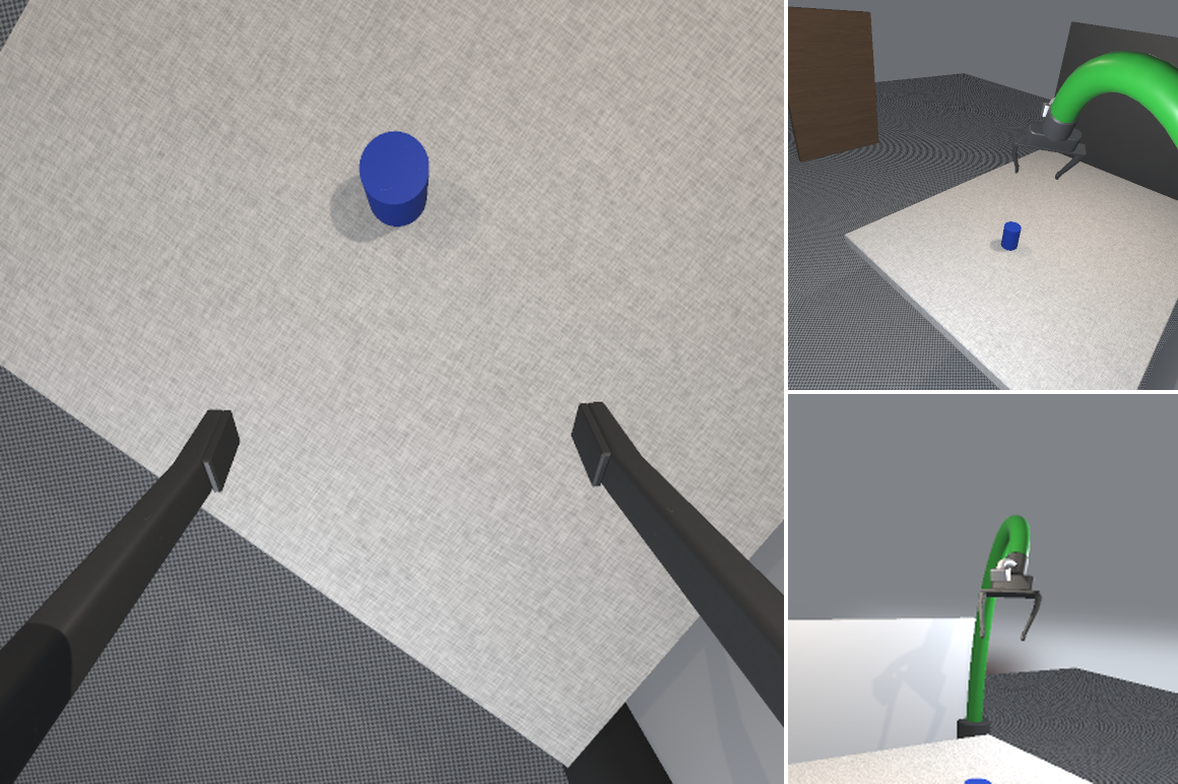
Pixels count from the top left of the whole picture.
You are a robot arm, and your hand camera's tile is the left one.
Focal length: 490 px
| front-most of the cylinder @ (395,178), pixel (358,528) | The cylinder @ (395,178). |
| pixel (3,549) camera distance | 1293 mm. |
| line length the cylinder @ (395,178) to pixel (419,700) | 1344 mm. |
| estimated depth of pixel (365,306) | 406 mm. |
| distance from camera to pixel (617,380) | 402 mm. |
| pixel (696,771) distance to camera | 442 mm. |
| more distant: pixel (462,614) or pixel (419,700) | Pixel (419,700). |
